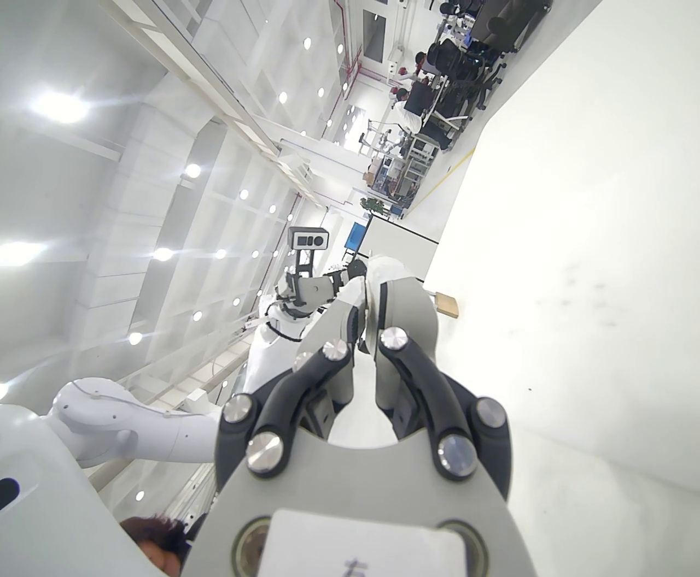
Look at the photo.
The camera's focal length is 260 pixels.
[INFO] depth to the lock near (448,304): 39.7 centimeters
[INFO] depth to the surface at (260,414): 6.9 centimeters
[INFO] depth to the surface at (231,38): 311.4 centimeters
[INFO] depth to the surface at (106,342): 334.8 centimeters
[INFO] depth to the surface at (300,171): 545.9 centimeters
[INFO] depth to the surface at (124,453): 41.1 centimeters
